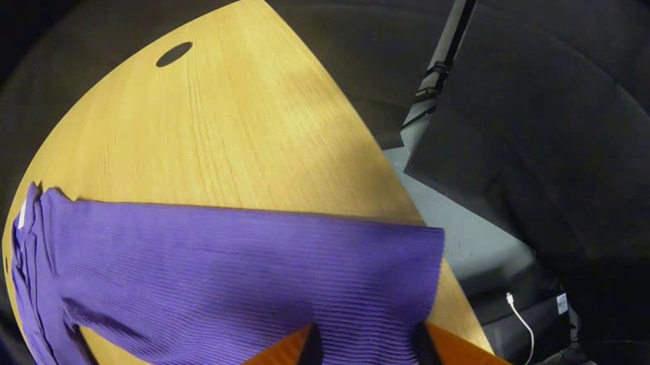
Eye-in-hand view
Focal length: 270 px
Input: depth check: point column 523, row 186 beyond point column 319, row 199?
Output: yes
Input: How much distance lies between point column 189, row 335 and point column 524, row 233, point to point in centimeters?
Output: Close to 95.6 cm.
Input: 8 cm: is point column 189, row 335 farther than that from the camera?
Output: yes
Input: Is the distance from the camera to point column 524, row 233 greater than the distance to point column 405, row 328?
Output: yes
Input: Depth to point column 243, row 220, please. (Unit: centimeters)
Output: Depth: 15.7 cm.
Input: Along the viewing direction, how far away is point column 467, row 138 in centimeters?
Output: Depth: 68.7 cm.
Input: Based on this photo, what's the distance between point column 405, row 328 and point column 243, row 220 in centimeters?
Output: The distance is about 11.8 cm.
